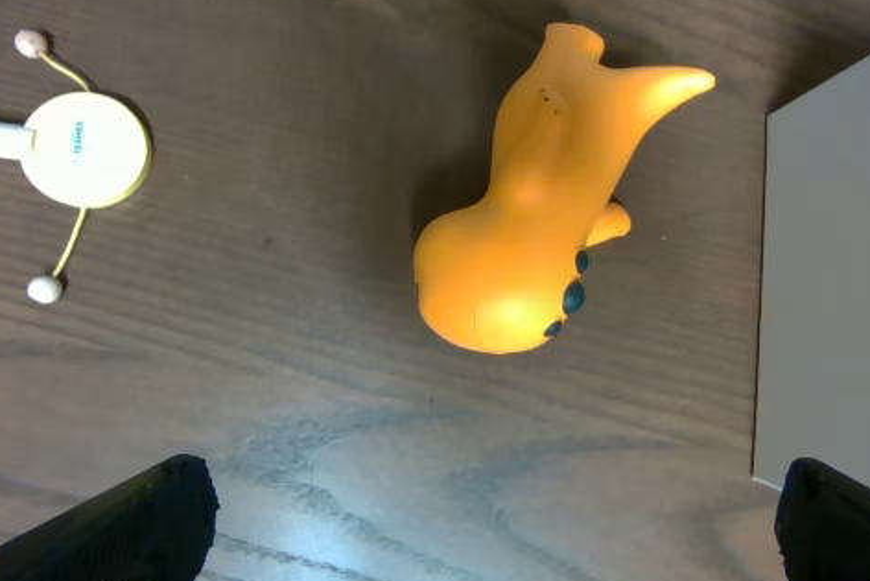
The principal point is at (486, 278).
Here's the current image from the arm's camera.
> Assuming the axes x right, y down, z forward, what is the location of the orange toy in mm relative to the camera?
(5, -7, 222)
